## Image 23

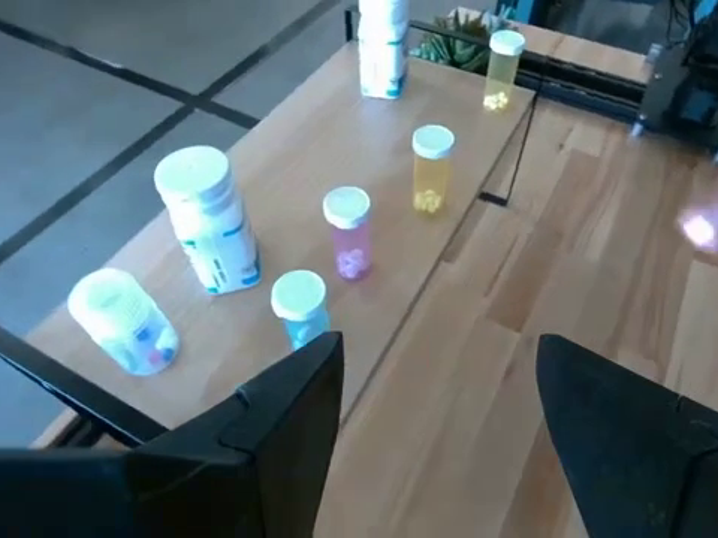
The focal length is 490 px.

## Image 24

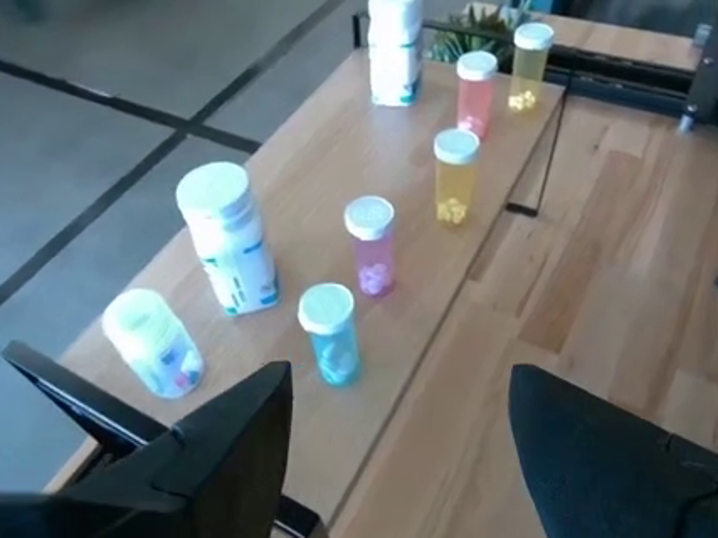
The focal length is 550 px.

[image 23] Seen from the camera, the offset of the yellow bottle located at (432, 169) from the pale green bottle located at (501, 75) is 2.4 inches left, 3.7 inches down and 3.1 inches back.
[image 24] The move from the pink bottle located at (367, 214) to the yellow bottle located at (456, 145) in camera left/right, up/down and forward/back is 2.1 inches right, 1.8 inches up and 1.1 inches forward.
